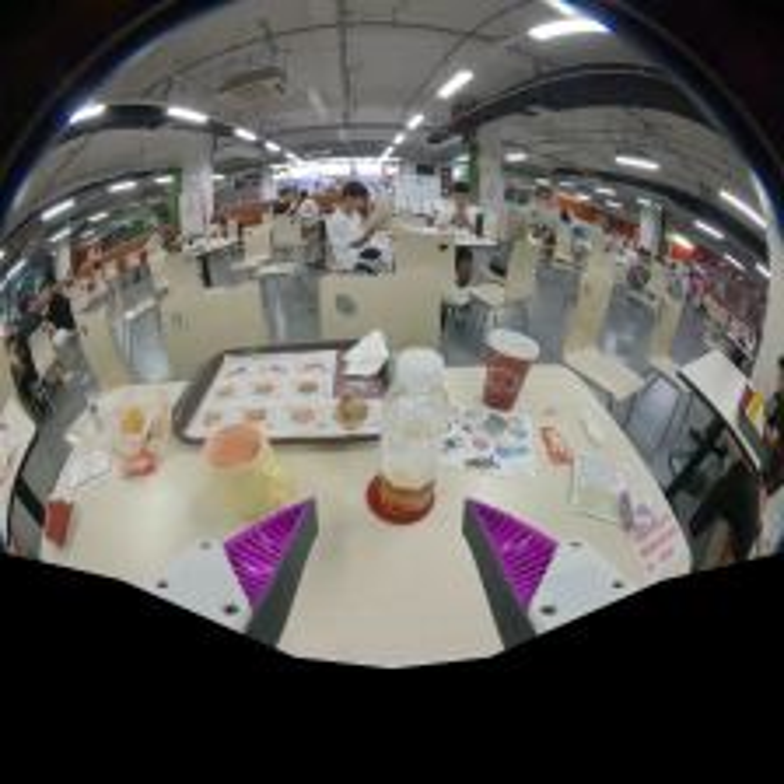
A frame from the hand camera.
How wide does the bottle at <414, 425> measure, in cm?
5.9 cm or so.
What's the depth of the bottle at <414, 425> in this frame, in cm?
The camera is 26.5 cm from the bottle at <414, 425>.
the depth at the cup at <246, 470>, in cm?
The camera is 30.4 cm from the cup at <246, 470>.
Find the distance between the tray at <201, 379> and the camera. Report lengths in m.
The camera is 0.543 m from the tray at <201, 379>.
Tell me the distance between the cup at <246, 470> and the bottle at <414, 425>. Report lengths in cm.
Around 19.4 cm.
